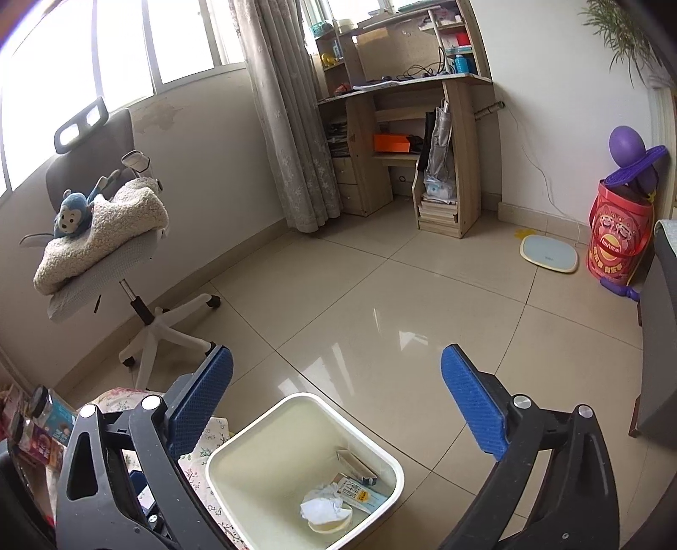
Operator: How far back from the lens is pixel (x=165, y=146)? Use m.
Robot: Roughly 0.959 metres from the viewpoint.
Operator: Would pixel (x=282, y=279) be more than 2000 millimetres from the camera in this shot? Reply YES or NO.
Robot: NO
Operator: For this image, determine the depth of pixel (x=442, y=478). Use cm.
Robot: 39.0 centimetres from the camera.
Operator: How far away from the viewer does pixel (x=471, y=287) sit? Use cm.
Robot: Close to 82.3 centimetres.
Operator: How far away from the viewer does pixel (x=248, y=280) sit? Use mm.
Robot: About 1220 millimetres from the camera.
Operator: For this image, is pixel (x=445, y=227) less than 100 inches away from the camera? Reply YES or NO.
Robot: YES
